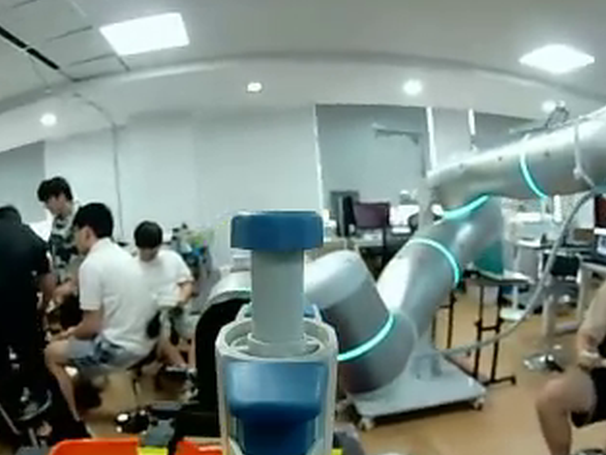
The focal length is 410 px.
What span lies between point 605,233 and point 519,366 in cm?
133.6

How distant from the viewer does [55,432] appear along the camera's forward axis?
1899 mm

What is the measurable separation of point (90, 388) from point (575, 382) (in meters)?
3.069

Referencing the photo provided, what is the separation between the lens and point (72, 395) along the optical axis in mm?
2017

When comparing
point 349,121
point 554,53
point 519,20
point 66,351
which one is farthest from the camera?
point 349,121

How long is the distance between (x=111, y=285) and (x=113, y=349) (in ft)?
1.182

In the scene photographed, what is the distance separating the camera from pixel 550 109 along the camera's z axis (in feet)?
16.524

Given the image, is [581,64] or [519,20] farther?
[581,64]

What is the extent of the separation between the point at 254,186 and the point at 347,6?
2.983m

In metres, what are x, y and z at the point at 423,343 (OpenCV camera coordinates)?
(0.755, 0.697, 2.405)

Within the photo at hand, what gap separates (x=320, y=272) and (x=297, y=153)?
16.714 feet

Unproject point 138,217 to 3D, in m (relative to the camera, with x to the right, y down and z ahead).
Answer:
(-2.127, -0.180, 5.075)

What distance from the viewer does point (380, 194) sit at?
5.708 m

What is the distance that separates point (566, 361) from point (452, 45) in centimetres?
291.3

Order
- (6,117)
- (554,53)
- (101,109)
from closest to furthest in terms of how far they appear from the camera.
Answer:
(554,53) < (6,117) < (101,109)

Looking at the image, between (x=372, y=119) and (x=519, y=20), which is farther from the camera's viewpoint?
(x=372, y=119)

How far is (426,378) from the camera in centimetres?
233.1

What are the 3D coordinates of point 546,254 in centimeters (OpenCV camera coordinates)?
(187.2, 12.4, 276.4)

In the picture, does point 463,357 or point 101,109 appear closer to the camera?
point 463,357

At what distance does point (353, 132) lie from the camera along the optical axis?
5.600 meters

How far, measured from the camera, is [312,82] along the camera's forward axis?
14.231 ft

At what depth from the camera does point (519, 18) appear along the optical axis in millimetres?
2661

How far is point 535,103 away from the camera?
16.005ft
